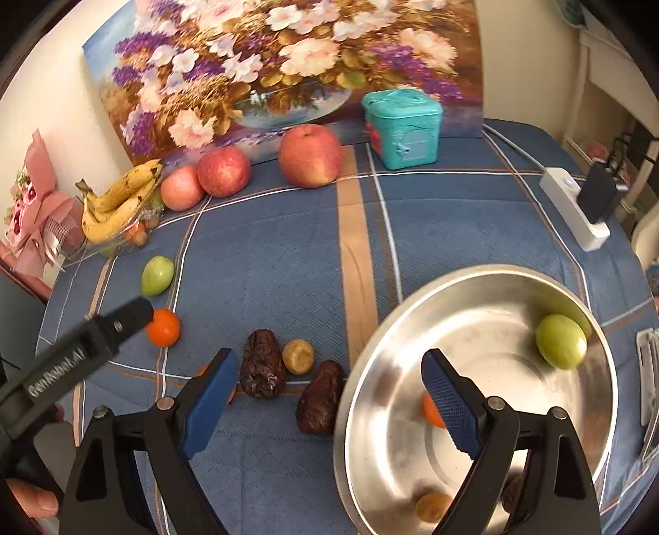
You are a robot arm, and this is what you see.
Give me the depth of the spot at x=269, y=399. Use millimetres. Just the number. 167
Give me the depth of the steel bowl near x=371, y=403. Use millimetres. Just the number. 154
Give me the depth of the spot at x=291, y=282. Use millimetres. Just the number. 227
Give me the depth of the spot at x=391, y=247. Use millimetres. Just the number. 219
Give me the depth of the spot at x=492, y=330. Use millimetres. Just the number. 171
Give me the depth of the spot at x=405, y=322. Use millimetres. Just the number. 164
